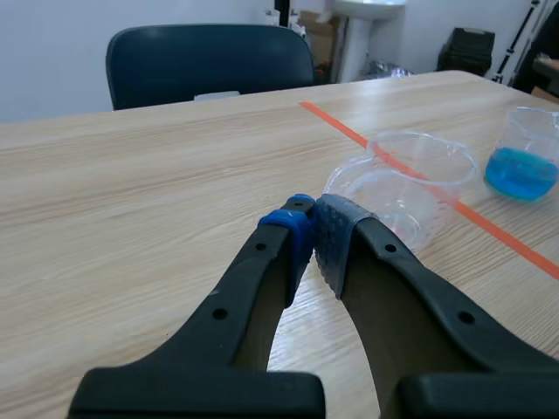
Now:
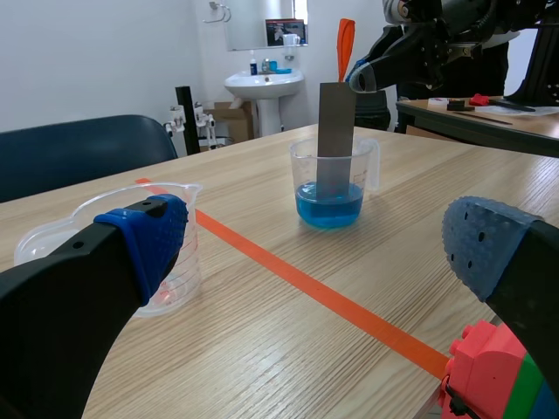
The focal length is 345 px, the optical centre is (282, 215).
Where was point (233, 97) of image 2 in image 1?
[324, 8]
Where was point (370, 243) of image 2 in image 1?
out of view
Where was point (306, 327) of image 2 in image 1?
[536, 286]
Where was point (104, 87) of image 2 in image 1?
out of view
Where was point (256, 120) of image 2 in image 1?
[341, 39]
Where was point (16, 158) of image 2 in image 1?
[178, 54]
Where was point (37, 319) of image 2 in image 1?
on the gripper
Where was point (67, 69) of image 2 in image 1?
out of view
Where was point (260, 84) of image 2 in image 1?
[359, 0]
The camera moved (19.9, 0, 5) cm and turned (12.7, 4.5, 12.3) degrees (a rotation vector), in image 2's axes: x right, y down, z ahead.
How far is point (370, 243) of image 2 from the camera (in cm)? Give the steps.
Match in image 1: out of view, so can't triangulate
Depth ≈ 35.6 cm
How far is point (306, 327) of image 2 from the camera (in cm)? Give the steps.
Match in image 1: (536, 286)
Lens distortion: small
With the camera's turn undone = (536, 286) rotated by (-12.7, -4.5, -12.3) degrees = (526, 309)
Shift in x = 526 - 306 = 220 px
Pixels from centre = 526 - 282 = 244 px
Depth = (focal length * move right - pixels from centre * move ahead) / shift = (345 * 19.9 - 244 * 5) / 220 = (6865.5 - 1220) / 220 = 5645.5 / 220 = 25.7 cm
